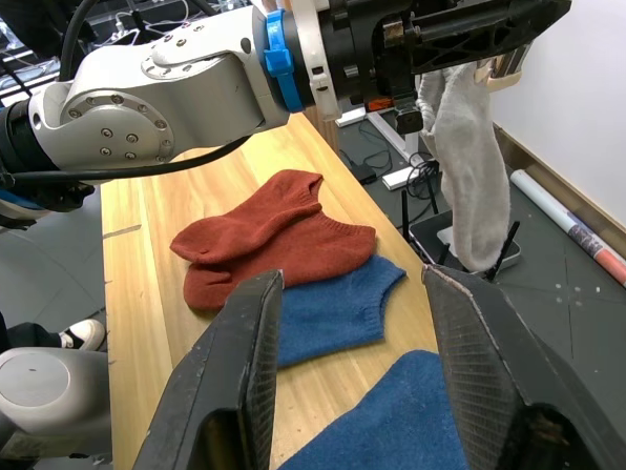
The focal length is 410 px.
The distance between the lens and the spot at pixel (57,172) is 22.3cm.
The estimated depth of the spot at pixel (580,207) from the camera is 114.8cm.
Along the camera's viewing axis, the spot at pixel (346,60) is 19.3cm out.
The camera is separated from the spot at pixel (175,126) by 20.9cm.
The camera is separated from the spot at pixel (596,266) by 110.3cm.
From the lens, the spot at pixel (464,282) is about 8.2cm away.
